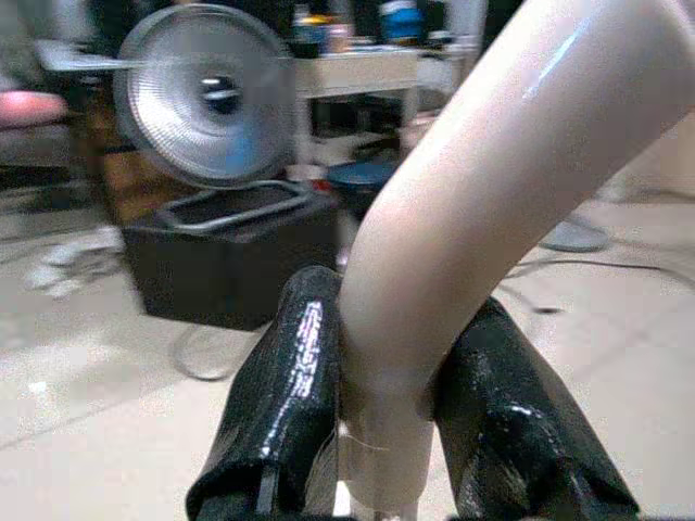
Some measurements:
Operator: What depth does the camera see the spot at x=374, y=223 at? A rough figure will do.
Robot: 7 centimetres.
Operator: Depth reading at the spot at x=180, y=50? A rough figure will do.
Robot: 98 centimetres.
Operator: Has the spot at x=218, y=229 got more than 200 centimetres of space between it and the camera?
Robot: Nope.
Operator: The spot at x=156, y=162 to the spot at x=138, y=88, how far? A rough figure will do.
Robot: 16 centimetres.
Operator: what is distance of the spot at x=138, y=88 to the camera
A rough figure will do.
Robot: 95 centimetres.
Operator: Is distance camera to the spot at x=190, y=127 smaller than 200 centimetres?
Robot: Yep.
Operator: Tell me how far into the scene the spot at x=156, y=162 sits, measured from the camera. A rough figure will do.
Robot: 100 centimetres.
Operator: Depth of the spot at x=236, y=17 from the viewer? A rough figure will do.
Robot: 102 centimetres.
